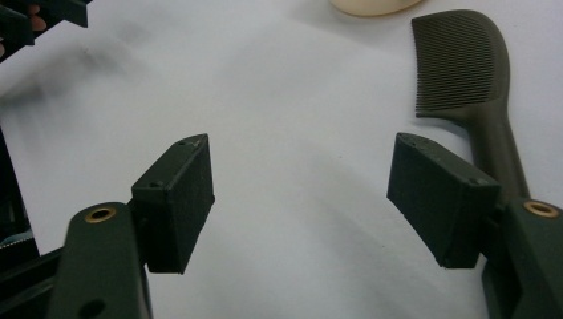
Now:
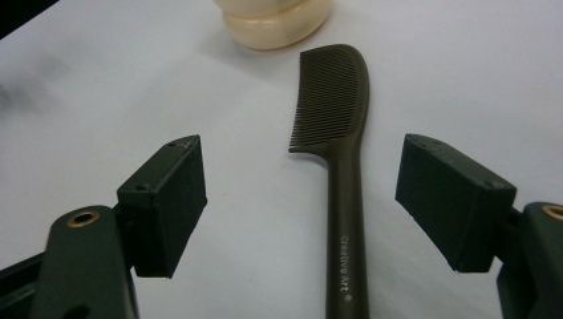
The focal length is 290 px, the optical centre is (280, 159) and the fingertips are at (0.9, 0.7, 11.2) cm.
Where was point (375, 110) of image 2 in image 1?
[518, 76]
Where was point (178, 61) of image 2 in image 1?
[269, 27]
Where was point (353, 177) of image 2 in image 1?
[506, 143]
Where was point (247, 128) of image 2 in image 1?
[358, 93]
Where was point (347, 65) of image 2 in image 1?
[473, 31]
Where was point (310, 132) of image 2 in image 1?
[435, 97]
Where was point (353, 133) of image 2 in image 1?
[497, 98]
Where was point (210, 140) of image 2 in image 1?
[316, 104]
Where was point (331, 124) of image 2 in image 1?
[463, 89]
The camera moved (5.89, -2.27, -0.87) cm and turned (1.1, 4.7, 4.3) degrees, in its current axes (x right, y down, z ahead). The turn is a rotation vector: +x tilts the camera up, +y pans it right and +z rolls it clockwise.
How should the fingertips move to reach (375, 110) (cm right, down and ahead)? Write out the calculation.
Match in image 1: (518, 76)
Lens distortion: small
Without the rotation = (518, 76) rotated by (-1.1, -4.7, -4.3) degrees = (473, 71)
Parallax in x = 473 - 375 = 98 px
Pixels from centre = 473 - 280 = 193 px
Depth = (focal length * move right - pixels from centre * move ahead) / parallax = (290 * 5.89 - 193 * (-0.87)) / 98 = (1708.1 - (-167.91)) / 98 = 1876.01 / 98 = 19.1 cm
Right of the camera = (x - centre x) * depth / focal length = (375 - 280) * 19.1 / 290 = 6.3 cm
Down from the camera = (y - centre y) * depth / focal length = (110 - 159) * 19.1 / 290 = -3.2 cm
From the fingertips = (right, down, depth) - fingertips = (6.3, -3.2, 19.1) - (0.9, 0.7, 11.2) = (5.4, -3.9, 7.9) cm
Between the fingers? no
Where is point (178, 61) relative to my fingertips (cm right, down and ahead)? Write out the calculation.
Match in image 1: (269, 27)
Lens distortion: small
Without the rotation = (269, 27) rotated by (-1.1, -4.7, -4.3) degrees = (236, 35)
Parallax in x = 236 - 178 = 58 px
Pixels from centre = 236 - 280 = -44 px
Depth = (focal length * move right - pixels from centre * move ahead) / parallax = (290 * 5.89 - (-44) * (-0.87)) / 58 = (1708.1 - 38.28) / 58 = 1669.82 / 58 = 28.8 cm
Right of the camera = (x - centre x) * depth / focal length = (178 - 280) * 28.8 / 290 = -10.1 cm
Down from the camera = (y - centre y) * depth / focal length = (61 - 159) * 28.8 / 290 = -9.7 cm
From the fingertips = (right, down, depth) - fingertips = (-10.1, -9.7, 28.8) - (0.9, 0.7, 11.2) = (-11.0, -10.4, 17.6) cm
Between the fingers? no
